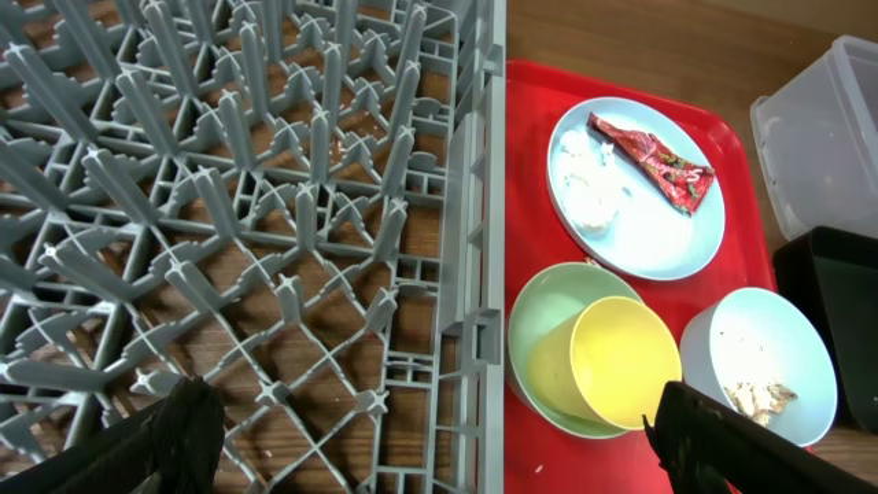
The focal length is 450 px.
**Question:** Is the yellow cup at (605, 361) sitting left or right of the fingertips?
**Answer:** right

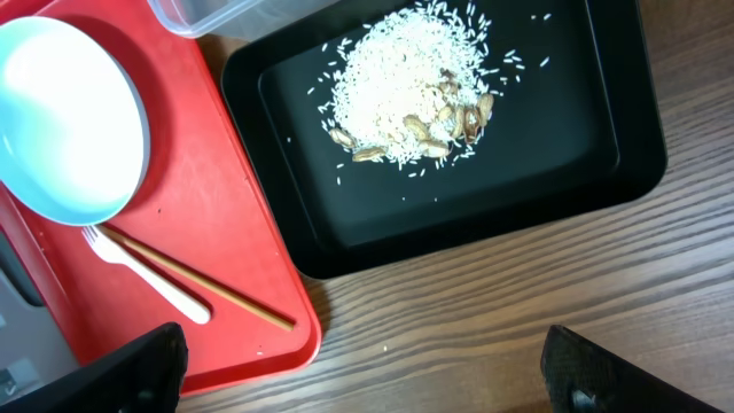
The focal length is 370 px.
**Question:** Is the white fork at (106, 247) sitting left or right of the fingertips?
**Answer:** left

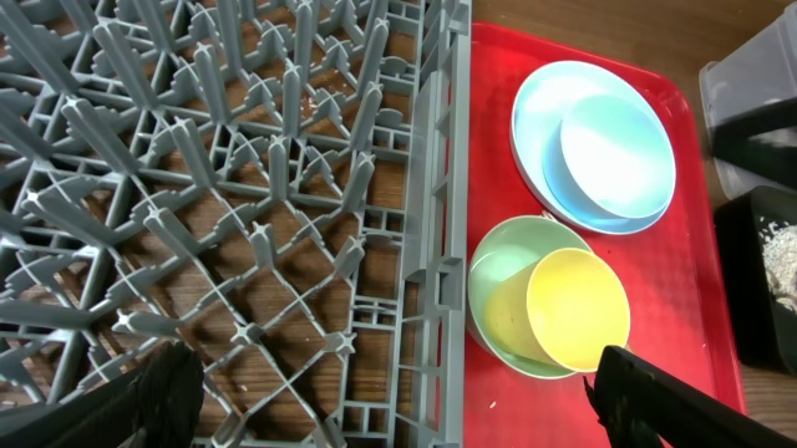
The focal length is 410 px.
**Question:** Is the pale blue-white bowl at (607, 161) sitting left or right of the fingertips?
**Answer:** right

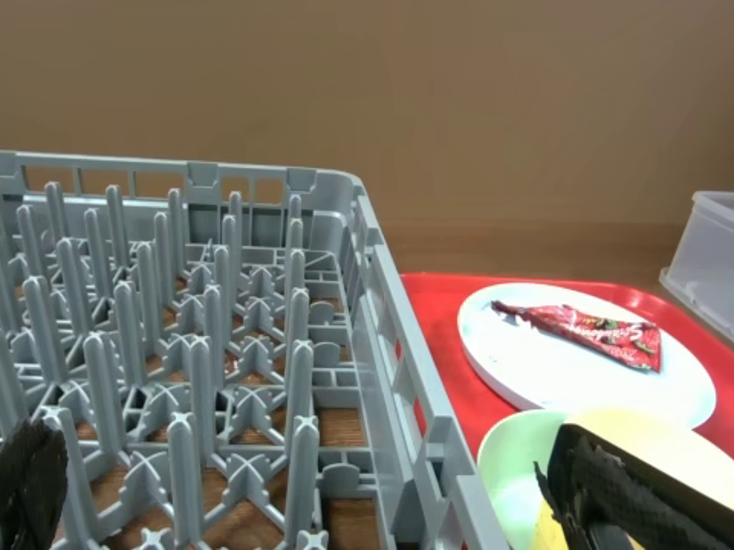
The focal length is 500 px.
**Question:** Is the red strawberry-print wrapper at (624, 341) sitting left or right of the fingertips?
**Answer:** right

